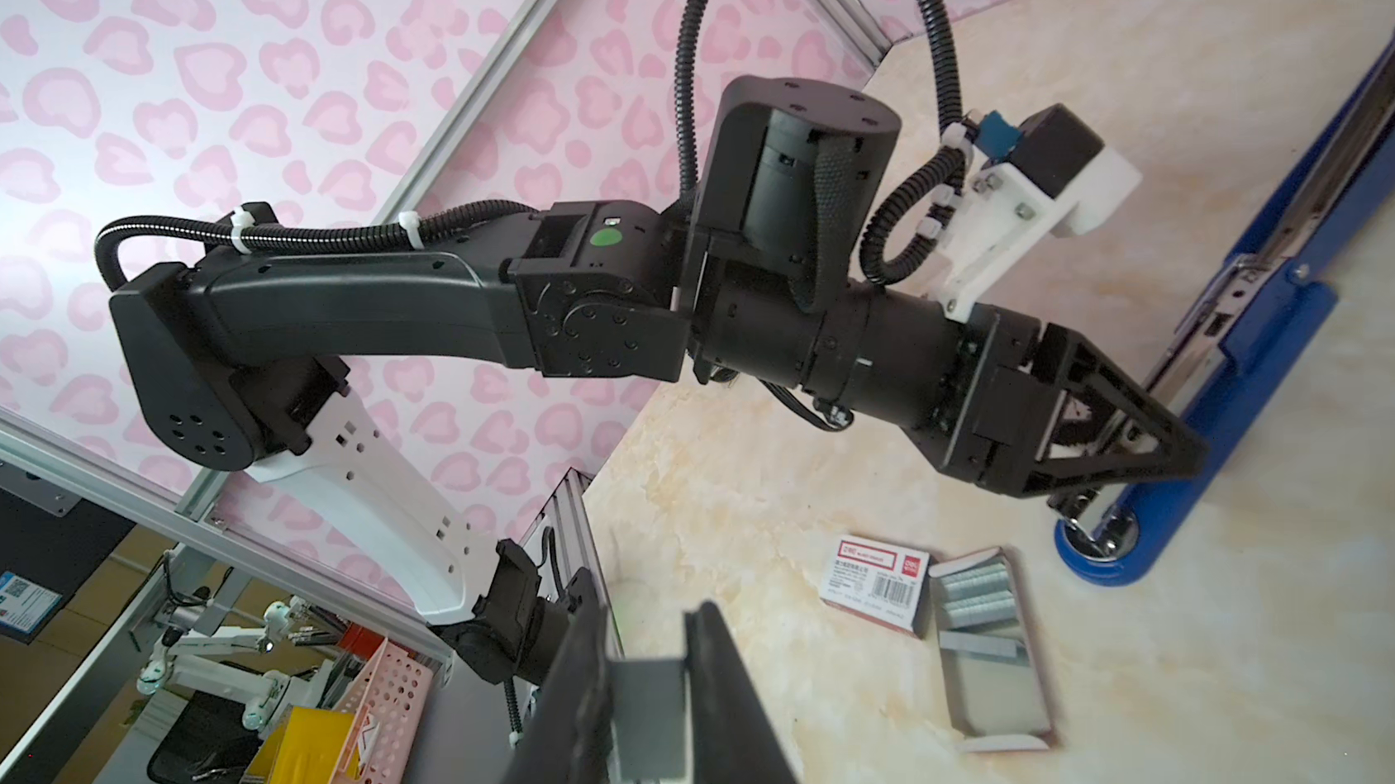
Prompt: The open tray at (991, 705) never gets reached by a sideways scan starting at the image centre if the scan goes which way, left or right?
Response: left

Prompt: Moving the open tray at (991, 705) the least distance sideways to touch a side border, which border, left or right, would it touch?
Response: right

